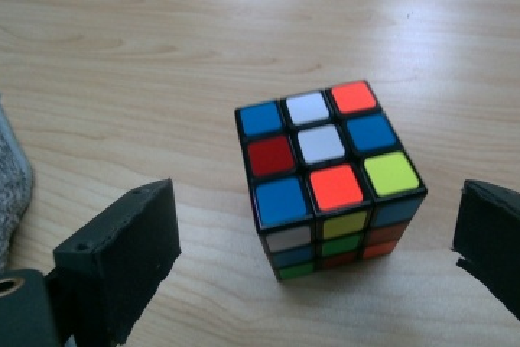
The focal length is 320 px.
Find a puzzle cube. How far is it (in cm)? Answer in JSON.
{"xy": [330, 180], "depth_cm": 10.4}
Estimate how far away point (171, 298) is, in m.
0.142
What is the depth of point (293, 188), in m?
0.103
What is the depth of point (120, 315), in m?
0.066
